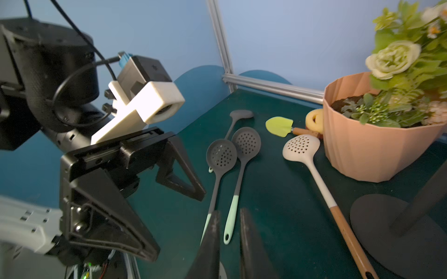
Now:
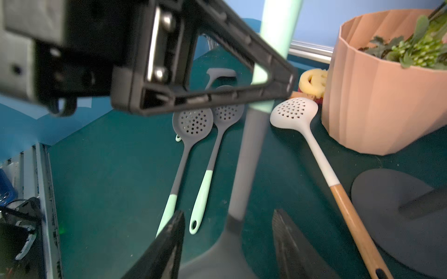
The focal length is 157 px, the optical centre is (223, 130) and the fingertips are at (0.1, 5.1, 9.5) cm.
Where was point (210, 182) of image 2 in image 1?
[237, 204]
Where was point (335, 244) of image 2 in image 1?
[336, 253]
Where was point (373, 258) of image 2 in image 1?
[363, 264]
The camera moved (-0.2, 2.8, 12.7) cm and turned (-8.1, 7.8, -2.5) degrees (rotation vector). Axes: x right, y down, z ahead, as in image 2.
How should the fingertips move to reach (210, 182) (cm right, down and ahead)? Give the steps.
Same point in image 1: (237, 204)
Lens distortion: small
Without the rotation = (237, 204) rotated by (8.1, -7.8, 2.5) degrees = (213, 178)
Parallax in y = 178 - 182 = -4 px, too small to triangulate
Depth: about 31.5 cm
Right of the camera: about -2.8 cm
Down from the camera: about 9.6 cm
Offset = (right, down, depth) - fingertips = (-2.8, 9.6, 31.5) - (0.1, 5.1, 9.5) = (-2.9, 4.5, 22.0) cm
Would closing now pinch that exact spot? no
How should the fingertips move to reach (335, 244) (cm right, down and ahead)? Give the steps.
Same point in image 1: (336, 253)
Lens distortion: small
Without the rotation = (336, 253) rotated by (8.1, -7.8, 2.5) degrees = (294, 217)
Parallax in x = 294 - 335 = -41 px
Pixels from centre = 294 - 223 = 71 px
Depth = (focal length * move right - pixels from centre * move ahead) / parallax = (157 * (-0.2) - 71 * 12.7) / (-41) = (-31.4 - 901.7) / (-41) = -933.1 / (-41) = 22.8 cm
Right of the camera: about 16.2 cm
Down from the camera: about 15.5 cm
Offset = (right, down, depth) - fingertips = (16.2, 15.5, 22.8) - (0.1, 5.1, 9.5) = (16.1, 10.4, 13.3) cm
Would closing now pinch that exact spot? no
